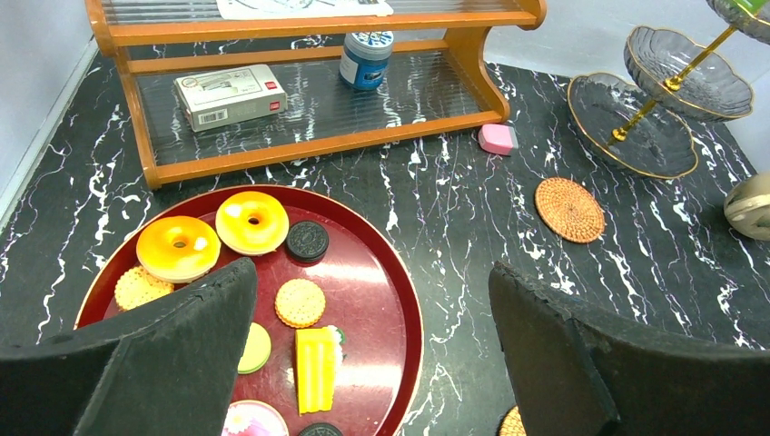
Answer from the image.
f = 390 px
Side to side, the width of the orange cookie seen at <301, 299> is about 1.8 inches.
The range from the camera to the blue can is 19.7 inches.
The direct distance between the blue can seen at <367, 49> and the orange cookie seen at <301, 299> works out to 12.8 inches.
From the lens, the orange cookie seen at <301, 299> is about 15.0 inches away.
